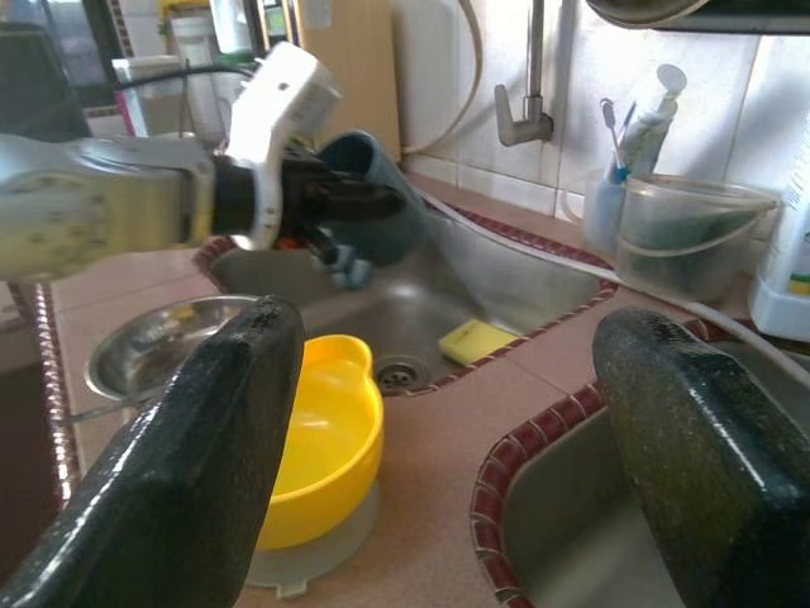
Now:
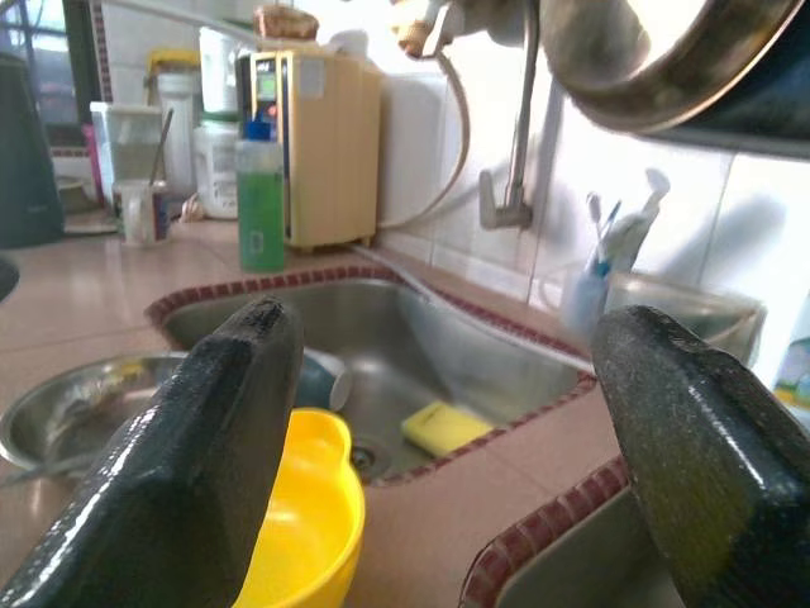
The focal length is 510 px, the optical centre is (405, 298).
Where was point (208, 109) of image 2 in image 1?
[223, 51]
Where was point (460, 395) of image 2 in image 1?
[493, 311]
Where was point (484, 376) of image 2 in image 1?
[513, 291]
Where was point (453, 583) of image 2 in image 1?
[472, 470]
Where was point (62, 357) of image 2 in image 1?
[128, 307]
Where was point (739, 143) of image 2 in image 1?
[764, 27]
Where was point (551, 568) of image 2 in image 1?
[564, 455]
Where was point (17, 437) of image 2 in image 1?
[103, 377]
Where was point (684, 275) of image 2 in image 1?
[707, 173]
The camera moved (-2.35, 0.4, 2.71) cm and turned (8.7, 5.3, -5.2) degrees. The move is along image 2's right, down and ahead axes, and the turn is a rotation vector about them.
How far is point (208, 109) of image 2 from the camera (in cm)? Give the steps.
In image 1: (223, 51)
Lens distortion: small
Without the rotation = (223, 51) rotated by (-8.7, -5.3, 5.2) degrees = (201, 117)
Disparity in y = 117 - 109 = 8 px, too small to triangulate
Estimated depth ≈ 95.4 cm
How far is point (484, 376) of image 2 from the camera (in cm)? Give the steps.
In image 1: (513, 291)
Lens distortion: small
Without the rotation = (513, 291) rotated by (-8.7, -5.3, 5.2) degrees = (462, 376)
Disparity in x = 462 - 484 = -22 px
Pixels from centre = 462 - 405 = 57 px
Depth = (focal length * move right - pixels from centre * move ahead) / disparity = (510 * (-2.35) - 57 * 2.71) / (-22) = (-1198.5 - 154.47) / (-22) = -1352.97 / (-22) = 61.5 cm
